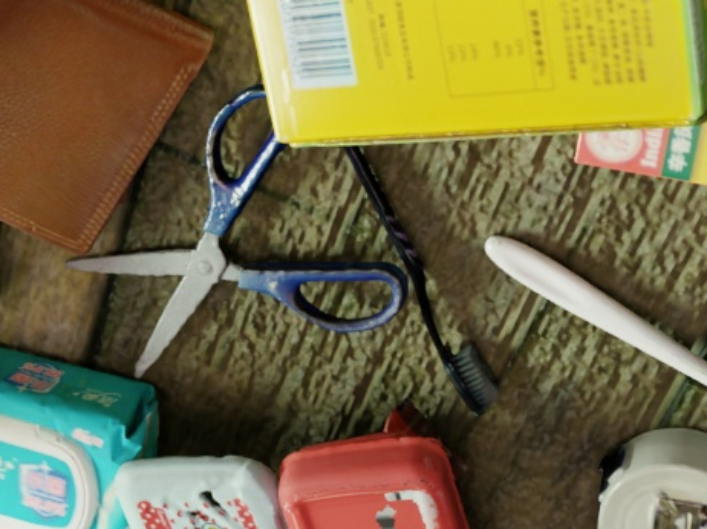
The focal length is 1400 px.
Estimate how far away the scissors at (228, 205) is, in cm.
61.5
